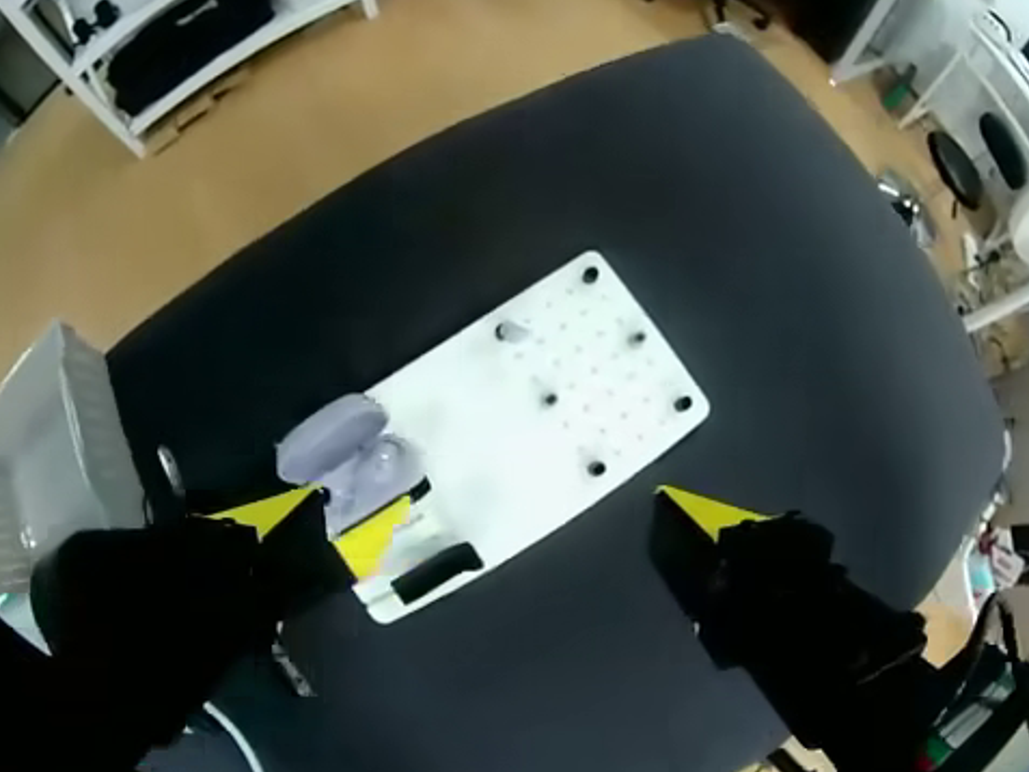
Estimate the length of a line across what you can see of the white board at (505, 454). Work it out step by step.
Real size: about 16.0 cm
Edges: (436, 347), (554, 530)
Apparent size = sqrt((554 - 436)^2 + (530 - 347)^2) = 218 px
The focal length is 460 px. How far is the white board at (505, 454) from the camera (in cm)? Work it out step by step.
Depth = focal length * real size / apparent size = 460 * 16.0 / 218 = 33.8 cm
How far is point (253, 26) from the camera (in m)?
1.301
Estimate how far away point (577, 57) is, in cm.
140.1
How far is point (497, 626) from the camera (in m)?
0.288
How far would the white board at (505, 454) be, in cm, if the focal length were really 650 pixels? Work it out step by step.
Depth = focal length * real size / apparent size = 650 * 16.0 / 218 = 47.7 cm
